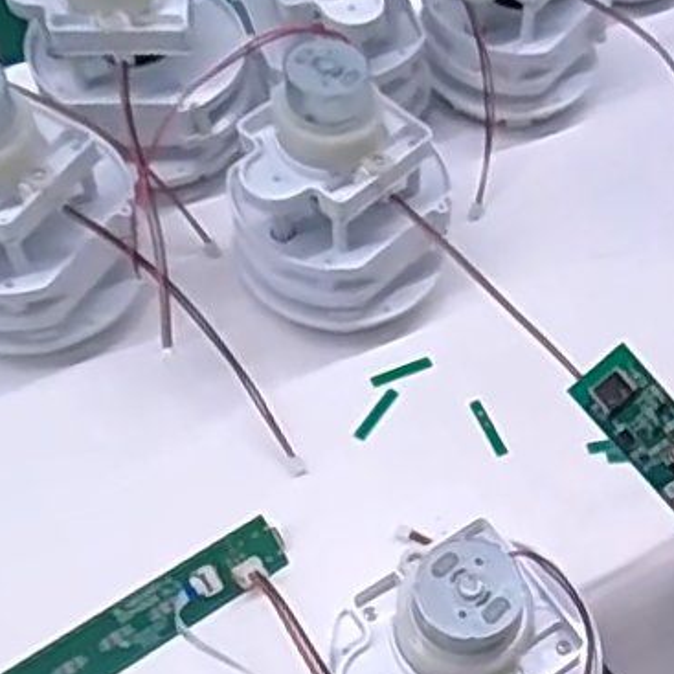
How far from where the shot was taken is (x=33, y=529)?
1.071ft

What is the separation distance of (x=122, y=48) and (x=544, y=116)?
0.155 meters

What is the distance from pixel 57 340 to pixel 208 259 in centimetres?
6.0

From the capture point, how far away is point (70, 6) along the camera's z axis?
0.358 m

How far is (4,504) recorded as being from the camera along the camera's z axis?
1.084 ft

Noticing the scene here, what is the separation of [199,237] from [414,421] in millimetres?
99

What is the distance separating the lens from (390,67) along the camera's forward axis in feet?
1.262

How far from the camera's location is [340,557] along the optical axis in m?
0.311

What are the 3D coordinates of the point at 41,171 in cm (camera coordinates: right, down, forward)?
(-8.0, -4.4, 31.6)

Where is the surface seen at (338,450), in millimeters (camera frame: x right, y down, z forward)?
(1, 37, 333)

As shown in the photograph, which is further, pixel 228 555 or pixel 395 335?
pixel 395 335

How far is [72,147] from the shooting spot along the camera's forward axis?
0.329 m

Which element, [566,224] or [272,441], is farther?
[566,224]

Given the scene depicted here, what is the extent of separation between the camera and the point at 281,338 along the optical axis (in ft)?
1.175

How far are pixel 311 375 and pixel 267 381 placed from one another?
1.4 cm

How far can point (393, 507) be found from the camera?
1.053 ft

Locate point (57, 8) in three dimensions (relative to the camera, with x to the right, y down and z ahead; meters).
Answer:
(-0.084, -0.100, 0.361)

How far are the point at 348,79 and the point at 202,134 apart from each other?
83mm

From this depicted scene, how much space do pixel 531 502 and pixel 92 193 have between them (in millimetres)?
166

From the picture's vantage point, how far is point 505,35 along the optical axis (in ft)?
1.284

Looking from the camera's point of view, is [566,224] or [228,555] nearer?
[228,555]
